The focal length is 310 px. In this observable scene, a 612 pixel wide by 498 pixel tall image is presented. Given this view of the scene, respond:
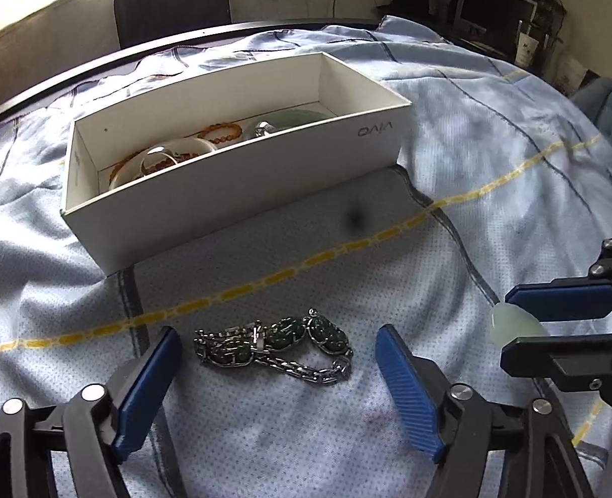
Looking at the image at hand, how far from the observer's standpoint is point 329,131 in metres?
0.14

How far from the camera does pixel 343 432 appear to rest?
0.324 feet

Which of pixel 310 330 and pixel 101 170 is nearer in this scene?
pixel 310 330

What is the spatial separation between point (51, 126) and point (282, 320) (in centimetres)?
29.6

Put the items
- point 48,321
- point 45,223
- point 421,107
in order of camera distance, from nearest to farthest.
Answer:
point 48,321
point 45,223
point 421,107

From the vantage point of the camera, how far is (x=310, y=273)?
0.14 m

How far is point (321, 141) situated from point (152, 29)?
3.713 feet

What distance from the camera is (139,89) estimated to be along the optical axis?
10.67 inches

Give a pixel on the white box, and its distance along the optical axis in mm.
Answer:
(228, 189), 134 mm

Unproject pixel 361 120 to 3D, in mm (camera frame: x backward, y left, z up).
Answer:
(-146, -29, 65)

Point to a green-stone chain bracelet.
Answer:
(275, 345)

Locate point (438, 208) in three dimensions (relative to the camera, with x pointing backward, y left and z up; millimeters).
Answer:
(-169, -78, 24)

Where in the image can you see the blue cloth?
(27, 260)

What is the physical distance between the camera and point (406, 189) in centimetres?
17.8

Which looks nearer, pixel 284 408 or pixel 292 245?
pixel 284 408

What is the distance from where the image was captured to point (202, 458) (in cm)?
8.8

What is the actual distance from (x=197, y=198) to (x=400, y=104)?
12.6 centimetres

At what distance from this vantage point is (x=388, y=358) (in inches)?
4.04

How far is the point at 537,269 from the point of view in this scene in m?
0.15

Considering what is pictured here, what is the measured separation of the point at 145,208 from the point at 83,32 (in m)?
1.23
